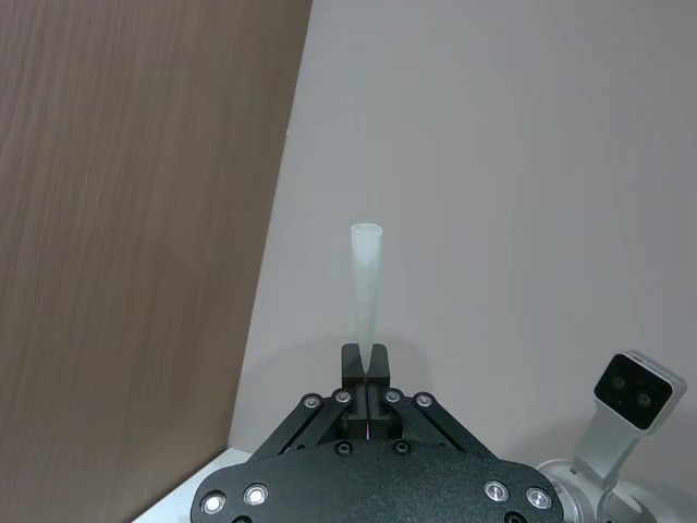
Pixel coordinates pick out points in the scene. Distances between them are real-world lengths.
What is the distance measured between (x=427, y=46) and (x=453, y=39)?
0.133 feet

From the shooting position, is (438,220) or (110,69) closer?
(110,69)

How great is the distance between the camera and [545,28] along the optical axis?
62.7 cm

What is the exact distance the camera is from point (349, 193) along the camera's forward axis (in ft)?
2.300

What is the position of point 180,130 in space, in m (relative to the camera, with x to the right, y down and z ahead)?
(-0.183, -0.146, 0.466)

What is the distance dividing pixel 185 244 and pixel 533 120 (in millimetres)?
519

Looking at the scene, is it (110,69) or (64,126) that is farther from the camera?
(110,69)

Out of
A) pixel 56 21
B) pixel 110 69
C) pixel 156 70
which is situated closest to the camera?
pixel 56 21

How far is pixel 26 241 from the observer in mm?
318

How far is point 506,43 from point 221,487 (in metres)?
0.706

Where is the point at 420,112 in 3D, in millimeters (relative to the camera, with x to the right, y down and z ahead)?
(115, -237, 671)

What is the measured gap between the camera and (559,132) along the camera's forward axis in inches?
24.43

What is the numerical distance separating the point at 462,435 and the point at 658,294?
0.590m

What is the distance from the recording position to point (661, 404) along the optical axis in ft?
0.929

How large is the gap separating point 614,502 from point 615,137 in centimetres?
47.6

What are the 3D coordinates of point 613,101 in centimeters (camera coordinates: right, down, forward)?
(37.8, -23.0, 60.3)

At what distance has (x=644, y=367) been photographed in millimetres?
291

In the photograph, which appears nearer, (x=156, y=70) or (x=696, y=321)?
(x=156, y=70)

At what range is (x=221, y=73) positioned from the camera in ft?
1.699

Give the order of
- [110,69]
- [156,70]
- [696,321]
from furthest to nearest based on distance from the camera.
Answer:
[696,321]
[156,70]
[110,69]

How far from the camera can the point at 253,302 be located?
0.747 metres

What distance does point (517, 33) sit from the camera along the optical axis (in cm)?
63.6

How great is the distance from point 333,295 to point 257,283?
137mm
